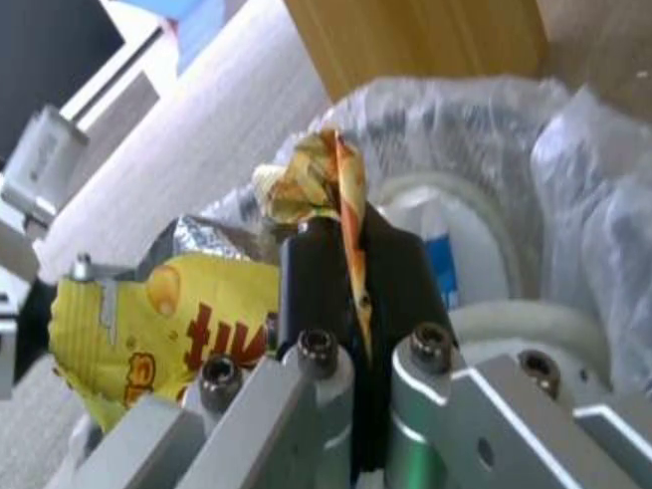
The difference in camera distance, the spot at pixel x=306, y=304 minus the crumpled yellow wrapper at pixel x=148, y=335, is -57 millimetres.
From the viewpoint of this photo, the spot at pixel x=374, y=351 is 102 millimetres away.
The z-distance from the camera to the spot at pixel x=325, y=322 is 101 millimetres.
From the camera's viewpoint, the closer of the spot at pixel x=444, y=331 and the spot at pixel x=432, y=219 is the spot at pixel x=444, y=331.
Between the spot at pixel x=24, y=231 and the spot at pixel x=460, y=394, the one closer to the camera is the spot at pixel x=460, y=394.
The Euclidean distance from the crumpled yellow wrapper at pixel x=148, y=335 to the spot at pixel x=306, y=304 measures 81 millimetres.
